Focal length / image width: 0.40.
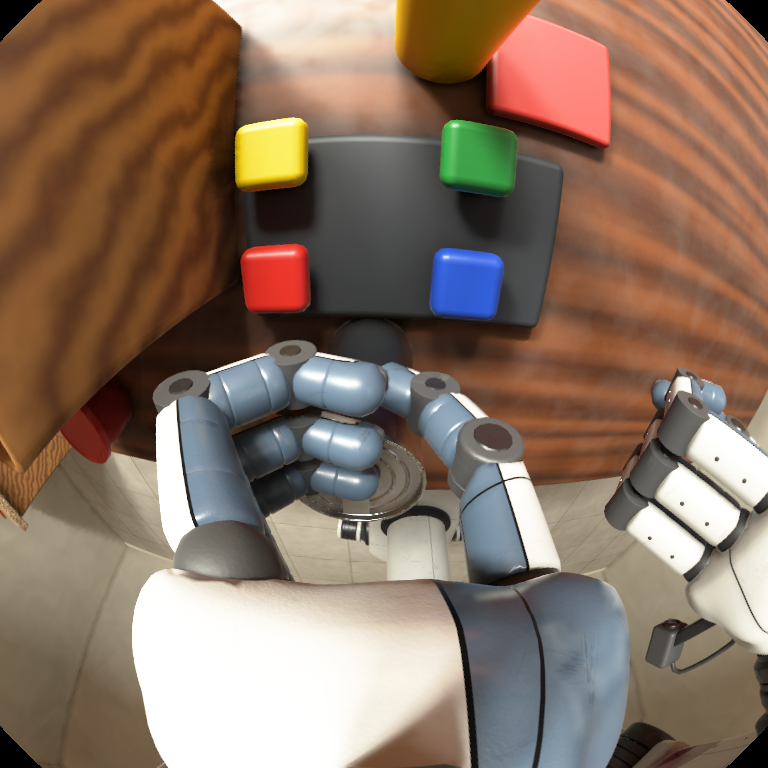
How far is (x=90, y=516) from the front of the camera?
2108 millimetres

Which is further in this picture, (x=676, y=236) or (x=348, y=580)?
(x=348, y=580)

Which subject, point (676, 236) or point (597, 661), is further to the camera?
point (676, 236)

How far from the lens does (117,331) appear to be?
0.093 metres

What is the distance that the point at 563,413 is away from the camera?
0.918 ft

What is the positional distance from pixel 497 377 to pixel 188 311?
9.42 inches

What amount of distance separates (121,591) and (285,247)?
4.381 metres

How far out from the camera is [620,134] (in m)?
0.134

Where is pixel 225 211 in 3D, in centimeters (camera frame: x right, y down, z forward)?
(-10.7, -11.6, 16.7)

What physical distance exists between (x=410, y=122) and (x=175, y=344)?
26.7cm

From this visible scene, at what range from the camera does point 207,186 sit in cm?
13.9

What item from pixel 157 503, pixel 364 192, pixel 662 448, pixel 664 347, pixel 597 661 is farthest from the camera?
pixel 157 503

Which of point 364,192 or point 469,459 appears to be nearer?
point 469,459

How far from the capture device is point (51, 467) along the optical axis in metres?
0.939

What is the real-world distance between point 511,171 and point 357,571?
268.4 centimetres

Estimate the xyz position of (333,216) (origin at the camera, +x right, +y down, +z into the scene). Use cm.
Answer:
(-3.2, -10.7, 17.7)

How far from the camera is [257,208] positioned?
0.171 m

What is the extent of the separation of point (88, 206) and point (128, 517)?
345.5cm

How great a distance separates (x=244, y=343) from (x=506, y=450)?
0.227 metres

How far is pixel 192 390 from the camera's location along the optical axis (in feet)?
0.227

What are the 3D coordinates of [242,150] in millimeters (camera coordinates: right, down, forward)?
(-80, -132, 127)

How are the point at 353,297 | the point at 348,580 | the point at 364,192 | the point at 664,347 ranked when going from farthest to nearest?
1. the point at 348,580
2. the point at 664,347
3. the point at 353,297
4. the point at 364,192

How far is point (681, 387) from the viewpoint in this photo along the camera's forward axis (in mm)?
82
